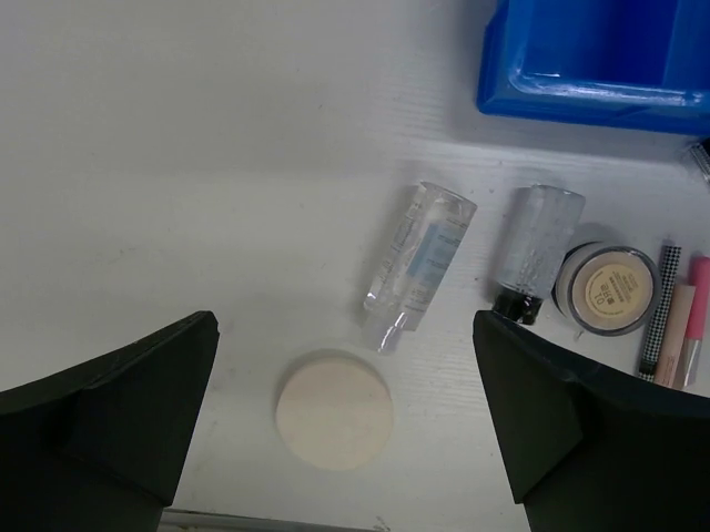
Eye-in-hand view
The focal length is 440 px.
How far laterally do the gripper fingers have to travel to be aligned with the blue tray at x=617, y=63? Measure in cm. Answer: 16.7 centimeters to the right, more or less.
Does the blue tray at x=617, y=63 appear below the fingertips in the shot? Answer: No.
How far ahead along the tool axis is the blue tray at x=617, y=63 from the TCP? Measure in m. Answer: Around 0.185 meters to go.
